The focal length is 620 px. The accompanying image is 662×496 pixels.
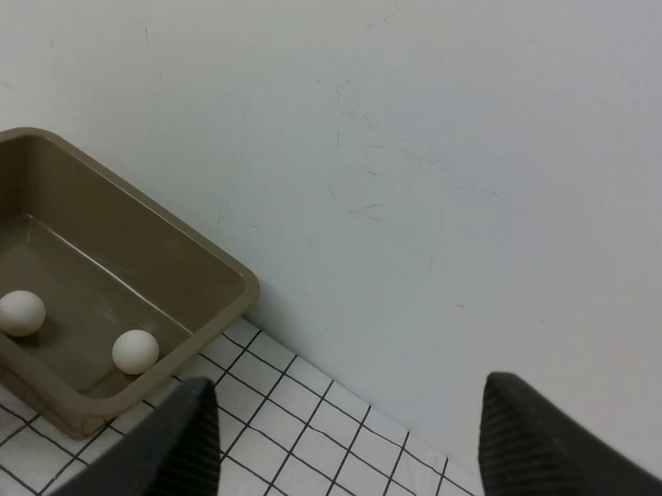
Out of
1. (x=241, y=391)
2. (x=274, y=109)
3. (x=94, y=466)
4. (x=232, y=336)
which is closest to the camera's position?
(x=94, y=466)

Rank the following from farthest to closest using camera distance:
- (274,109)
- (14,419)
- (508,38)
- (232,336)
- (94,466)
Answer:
(232,336) > (274,109) > (14,419) > (508,38) > (94,466)

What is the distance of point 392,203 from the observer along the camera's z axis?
0.56 m

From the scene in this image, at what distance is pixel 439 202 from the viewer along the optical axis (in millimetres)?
543

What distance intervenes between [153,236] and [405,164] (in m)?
0.27

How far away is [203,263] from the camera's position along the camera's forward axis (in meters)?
0.62

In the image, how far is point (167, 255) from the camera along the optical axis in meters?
0.63

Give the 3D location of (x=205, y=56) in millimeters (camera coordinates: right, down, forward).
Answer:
(-114, -175, 577)

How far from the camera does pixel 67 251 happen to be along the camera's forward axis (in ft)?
2.18

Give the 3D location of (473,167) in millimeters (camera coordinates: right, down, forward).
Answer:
(117, -67, 517)

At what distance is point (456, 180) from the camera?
1.733 ft

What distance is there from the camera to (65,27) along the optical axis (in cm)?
62.8

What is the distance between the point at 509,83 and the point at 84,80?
0.42m

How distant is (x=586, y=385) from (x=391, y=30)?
0.35 metres

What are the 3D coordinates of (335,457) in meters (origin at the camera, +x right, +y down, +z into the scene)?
(0.004, 0.203, 0.602)

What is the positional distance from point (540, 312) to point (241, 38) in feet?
1.17

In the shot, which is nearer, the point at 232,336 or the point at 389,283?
the point at 389,283

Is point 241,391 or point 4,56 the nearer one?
point 241,391

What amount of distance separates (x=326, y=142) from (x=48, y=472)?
353 millimetres

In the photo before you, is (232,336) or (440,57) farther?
(232,336)

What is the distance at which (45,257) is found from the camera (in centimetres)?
64.8

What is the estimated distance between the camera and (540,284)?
0.54 metres

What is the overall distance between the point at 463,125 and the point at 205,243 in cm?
27.4
